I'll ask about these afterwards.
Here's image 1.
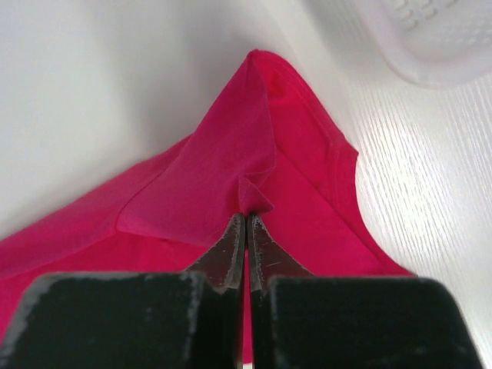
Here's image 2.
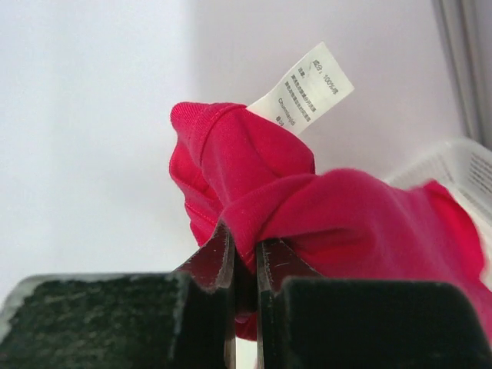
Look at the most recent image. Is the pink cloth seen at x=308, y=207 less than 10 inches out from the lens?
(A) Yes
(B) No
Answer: A
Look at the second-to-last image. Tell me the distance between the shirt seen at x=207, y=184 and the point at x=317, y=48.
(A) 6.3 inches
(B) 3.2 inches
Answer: A
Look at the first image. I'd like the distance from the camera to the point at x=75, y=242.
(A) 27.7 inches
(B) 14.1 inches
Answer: B
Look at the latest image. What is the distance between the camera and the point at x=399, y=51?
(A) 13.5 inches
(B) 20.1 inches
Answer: B
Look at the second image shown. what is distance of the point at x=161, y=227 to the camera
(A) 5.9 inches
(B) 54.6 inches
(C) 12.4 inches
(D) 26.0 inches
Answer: D
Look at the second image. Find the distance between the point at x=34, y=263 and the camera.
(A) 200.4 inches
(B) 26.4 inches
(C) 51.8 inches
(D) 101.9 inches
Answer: B
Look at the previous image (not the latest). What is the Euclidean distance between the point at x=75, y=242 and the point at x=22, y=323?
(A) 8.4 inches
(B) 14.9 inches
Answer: B
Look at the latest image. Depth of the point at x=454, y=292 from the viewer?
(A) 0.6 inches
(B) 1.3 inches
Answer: B
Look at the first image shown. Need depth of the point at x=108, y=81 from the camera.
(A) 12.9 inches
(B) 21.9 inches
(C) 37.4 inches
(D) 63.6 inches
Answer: A
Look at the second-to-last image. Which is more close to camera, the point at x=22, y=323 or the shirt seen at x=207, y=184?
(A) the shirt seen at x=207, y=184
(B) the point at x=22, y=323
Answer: B
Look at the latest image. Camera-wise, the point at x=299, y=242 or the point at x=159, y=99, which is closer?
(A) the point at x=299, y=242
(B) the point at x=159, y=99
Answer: A
